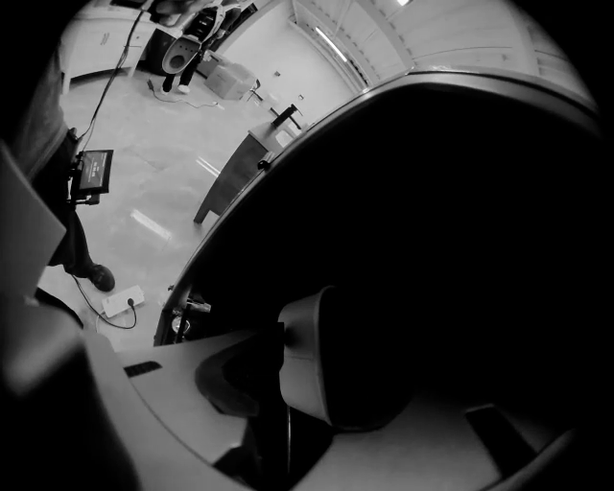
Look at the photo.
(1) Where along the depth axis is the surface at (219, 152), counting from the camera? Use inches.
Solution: ~54.4 inches
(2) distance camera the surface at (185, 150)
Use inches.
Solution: ~39.5 inches
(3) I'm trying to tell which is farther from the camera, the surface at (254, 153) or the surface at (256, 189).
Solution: the surface at (254, 153)
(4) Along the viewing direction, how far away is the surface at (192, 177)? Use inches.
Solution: ~40.2 inches
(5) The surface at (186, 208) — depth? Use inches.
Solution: ~36.4 inches
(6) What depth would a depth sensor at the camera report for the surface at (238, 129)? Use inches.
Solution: ~70.7 inches
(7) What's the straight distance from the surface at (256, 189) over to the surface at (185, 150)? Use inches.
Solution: ~69.1 inches
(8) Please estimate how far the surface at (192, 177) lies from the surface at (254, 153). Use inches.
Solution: ~36.2 inches
